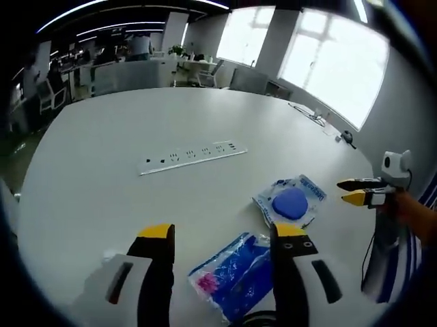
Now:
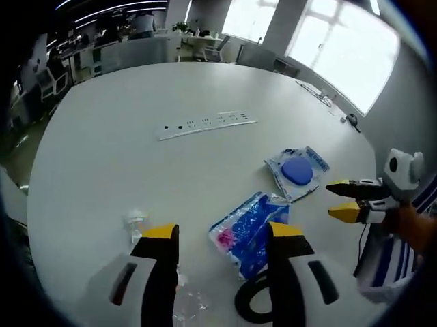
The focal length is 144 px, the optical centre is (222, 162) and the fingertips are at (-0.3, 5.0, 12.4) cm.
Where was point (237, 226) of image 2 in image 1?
[219, 271]
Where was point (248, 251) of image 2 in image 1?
[230, 297]
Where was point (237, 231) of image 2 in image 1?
[220, 275]
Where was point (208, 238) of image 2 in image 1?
[188, 283]
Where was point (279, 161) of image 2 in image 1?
[270, 195]
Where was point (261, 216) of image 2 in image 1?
[247, 260]
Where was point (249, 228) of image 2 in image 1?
[234, 272]
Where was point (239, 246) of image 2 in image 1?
[220, 293]
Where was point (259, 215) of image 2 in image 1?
[244, 259]
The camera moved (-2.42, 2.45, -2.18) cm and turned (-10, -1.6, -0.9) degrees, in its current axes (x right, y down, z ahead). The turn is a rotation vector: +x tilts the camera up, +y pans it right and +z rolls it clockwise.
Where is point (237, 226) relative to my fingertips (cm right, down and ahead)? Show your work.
Match in image 1: (219, 271)
Lens distortion: too large to triangulate
Depth by eye ≈ 21.1 cm
Right of the camera ≈ 2.3 cm
Down from the camera ≈ 10.2 cm
From the fingertips = (right, down, depth) - fingertips = (2.3, 10.2, 21.1) - (-0.3, 5.0, 12.4) = (2.6, 5.2, 8.7) cm
Is that point where the fingertips would close? no
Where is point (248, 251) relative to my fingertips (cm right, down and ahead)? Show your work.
Match in image 1: (230, 297)
Lens distortion: too large to triangulate
Depth by eye ≈ 17.3 cm
Right of the camera ≈ 3.6 cm
Down from the camera ≈ 12.5 cm
From the fingertips = (right, down, depth) - fingertips = (3.6, 12.5, 17.3) - (-0.3, 5.0, 12.4) = (3.9, 7.5, 4.9) cm
Is that point where the fingertips would close? no
